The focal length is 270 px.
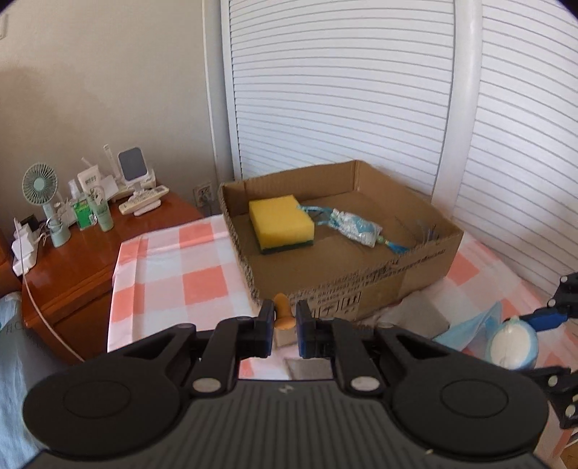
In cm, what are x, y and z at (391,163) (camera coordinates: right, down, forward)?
(23.4, -17.2, 55.1)

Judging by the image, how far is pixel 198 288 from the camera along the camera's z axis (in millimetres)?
321

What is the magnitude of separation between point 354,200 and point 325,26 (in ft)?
1.399

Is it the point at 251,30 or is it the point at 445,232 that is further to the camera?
the point at 251,30

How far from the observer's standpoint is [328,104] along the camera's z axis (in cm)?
59.1

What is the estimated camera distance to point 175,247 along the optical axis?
0.386 m

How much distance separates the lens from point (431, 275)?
0.284 meters

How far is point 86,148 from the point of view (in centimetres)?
61.0

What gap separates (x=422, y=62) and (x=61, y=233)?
34.27 inches

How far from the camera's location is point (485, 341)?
22.0 centimetres

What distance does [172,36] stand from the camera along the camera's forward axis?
0.622 m

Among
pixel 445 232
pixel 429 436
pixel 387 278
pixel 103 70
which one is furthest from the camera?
pixel 103 70

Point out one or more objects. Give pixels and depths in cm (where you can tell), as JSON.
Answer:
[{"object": "wooden nightstand", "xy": [83, 260], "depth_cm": 45.0}, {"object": "pale blue sachet", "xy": [356, 224], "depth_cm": 34.4}, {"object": "cardboard box", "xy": [415, 278], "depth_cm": 27.1}, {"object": "fan", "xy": [40, 188]}, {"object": "yellow sponge", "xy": [280, 222], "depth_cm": 34.1}, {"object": "blue-and-white plush toy", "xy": [511, 343]}]

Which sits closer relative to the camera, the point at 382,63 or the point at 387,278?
the point at 387,278

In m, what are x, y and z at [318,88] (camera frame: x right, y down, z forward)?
(0.082, -0.376, 0.586)

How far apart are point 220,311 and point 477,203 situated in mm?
469

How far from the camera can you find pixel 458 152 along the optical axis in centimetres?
38.9

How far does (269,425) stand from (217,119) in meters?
0.998
